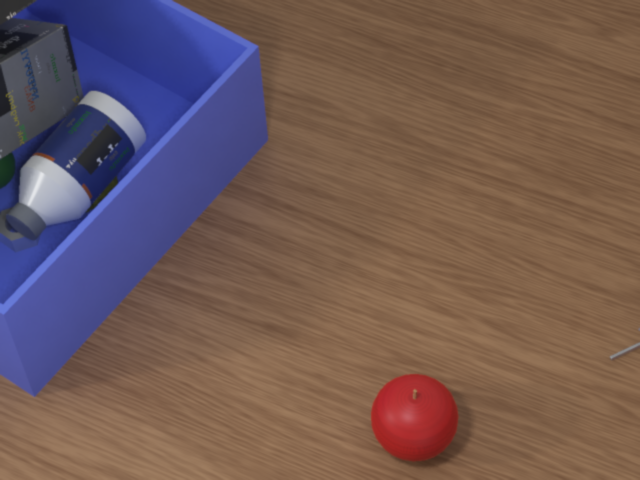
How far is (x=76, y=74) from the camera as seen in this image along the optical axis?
136.0 centimetres

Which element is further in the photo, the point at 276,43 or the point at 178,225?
the point at 276,43

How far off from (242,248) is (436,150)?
0.187 m

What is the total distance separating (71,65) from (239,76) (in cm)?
16.0

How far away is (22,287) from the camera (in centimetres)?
116.5

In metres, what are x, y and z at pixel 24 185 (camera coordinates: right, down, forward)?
(-0.233, -0.043, 1.288)

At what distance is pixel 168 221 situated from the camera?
4.264ft

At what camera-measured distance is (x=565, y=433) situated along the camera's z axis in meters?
1.217

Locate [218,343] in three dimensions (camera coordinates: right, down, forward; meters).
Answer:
(-0.079, 0.081, 1.272)

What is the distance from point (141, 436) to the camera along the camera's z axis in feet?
4.032

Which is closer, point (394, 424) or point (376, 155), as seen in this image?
point (394, 424)

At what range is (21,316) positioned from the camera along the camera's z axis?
1.175m

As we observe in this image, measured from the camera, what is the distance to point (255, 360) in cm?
126.2

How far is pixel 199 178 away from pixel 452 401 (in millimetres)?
283

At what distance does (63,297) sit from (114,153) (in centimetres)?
14.5

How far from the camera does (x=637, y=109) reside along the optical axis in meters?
1.387

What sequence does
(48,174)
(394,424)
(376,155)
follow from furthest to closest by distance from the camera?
(376,155), (48,174), (394,424)
